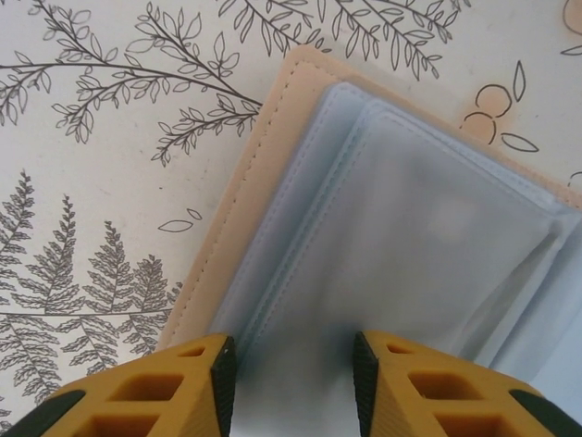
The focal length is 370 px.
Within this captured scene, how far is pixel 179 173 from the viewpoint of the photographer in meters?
0.10

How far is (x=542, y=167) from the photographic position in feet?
0.31

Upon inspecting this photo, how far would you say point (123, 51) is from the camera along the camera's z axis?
0.09 m

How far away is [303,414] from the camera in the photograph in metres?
0.10

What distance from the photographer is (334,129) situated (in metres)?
0.09

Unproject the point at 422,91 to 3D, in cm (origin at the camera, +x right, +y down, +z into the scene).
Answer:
(3.3, -3.2, 9.2)

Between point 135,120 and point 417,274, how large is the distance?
3.33 inches

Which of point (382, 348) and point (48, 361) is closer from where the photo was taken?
point (382, 348)

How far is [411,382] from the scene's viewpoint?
0.07 metres

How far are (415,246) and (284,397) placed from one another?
0.06 metres

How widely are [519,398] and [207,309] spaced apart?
76 mm

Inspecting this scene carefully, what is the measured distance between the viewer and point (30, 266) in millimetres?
104

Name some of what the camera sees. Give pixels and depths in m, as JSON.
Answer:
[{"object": "floral tablecloth", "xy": [97, 200], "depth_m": 0.099}]

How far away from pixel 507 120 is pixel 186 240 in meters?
0.09

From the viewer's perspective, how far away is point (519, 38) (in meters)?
0.09

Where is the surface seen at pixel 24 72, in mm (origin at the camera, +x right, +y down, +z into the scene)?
(-69, -38, 94)
